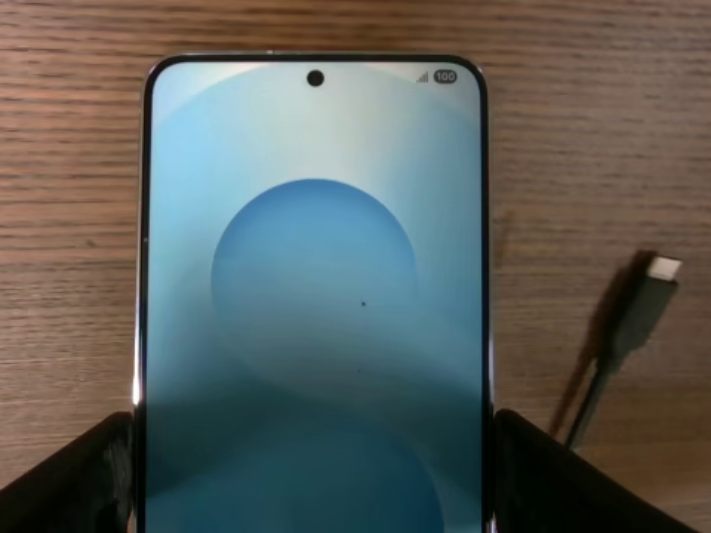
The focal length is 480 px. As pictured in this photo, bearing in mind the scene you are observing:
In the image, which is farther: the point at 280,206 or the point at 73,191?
the point at 73,191

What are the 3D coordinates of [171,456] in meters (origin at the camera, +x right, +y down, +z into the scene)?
(-0.034, 0.036, 0.086)

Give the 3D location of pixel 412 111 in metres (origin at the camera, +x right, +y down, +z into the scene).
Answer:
(0.010, -0.029, 0.090)

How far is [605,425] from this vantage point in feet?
0.60

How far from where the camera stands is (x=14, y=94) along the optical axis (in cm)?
9.7

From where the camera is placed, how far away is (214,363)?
8.6cm

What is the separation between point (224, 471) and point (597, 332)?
12.6cm

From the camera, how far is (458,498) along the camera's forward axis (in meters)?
0.09

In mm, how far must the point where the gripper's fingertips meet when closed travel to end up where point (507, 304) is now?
80

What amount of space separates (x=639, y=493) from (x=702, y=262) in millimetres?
110

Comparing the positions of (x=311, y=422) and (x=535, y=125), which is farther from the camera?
(x=535, y=125)

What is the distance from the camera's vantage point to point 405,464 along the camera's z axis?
0.302 feet

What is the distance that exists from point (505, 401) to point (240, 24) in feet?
0.46

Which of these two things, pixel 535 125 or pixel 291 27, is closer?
pixel 291 27

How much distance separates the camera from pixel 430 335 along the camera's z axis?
0.299 ft

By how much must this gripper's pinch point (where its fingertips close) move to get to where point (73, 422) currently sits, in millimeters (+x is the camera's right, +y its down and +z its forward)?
(-76, 13, 42)

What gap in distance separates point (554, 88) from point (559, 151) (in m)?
0.02

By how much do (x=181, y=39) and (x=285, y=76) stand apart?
1.18 inches

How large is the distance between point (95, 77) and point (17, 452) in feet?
0.38

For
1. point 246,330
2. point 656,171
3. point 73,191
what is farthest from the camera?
point 656,171

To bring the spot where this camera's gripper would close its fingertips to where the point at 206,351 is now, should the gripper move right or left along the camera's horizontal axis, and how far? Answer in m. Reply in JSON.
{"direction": "left", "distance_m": 0.018}

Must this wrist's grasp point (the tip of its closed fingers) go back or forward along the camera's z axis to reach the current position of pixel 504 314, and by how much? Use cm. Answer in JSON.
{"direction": "forward", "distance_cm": 5.6}

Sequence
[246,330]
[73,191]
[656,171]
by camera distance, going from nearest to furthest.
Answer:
[246,330] < [73,191] < [656,171]

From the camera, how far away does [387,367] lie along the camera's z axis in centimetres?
9.1

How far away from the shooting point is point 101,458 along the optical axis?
7.4cm

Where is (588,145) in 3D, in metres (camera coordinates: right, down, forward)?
(0.060, -0.031, 0.130)

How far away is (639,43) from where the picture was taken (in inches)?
4.74
